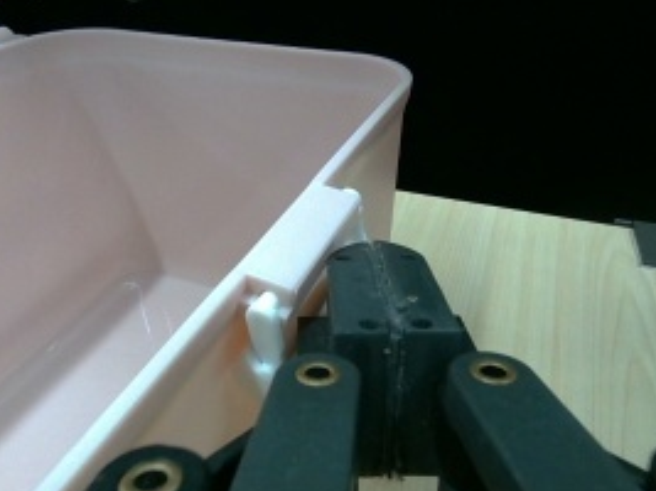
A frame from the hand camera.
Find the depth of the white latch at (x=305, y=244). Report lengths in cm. 8.9 cm from the camera.
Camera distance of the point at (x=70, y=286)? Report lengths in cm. Roughly 25.6 cm from the viewpoint.
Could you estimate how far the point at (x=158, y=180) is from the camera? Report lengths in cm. I'd say 25.6 cm.
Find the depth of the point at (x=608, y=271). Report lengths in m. 0.292 m, roughly.
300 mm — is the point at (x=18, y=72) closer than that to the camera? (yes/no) Yes
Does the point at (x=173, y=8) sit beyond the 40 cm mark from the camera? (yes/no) Yes
